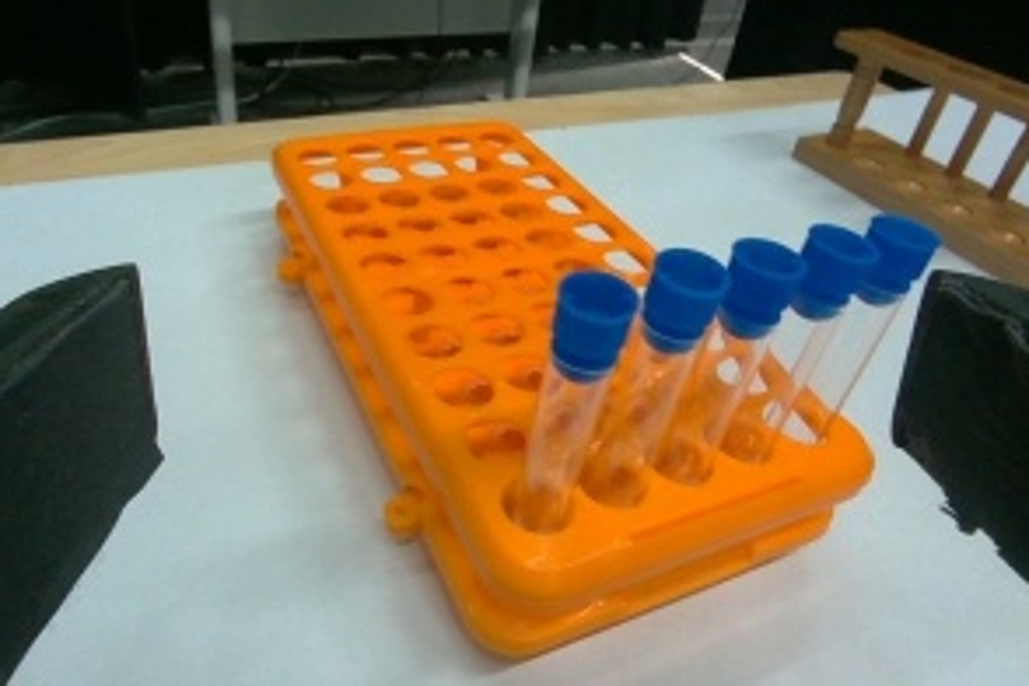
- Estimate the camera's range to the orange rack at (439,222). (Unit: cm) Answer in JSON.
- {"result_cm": 30.5}
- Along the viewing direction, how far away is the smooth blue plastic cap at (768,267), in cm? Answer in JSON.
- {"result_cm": 17.4}
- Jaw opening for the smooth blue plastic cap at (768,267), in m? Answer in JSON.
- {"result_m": 0.013}
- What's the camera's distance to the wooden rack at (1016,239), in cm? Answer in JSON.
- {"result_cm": 41.2}
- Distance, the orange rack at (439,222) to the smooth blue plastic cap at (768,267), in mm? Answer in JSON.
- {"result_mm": 153}
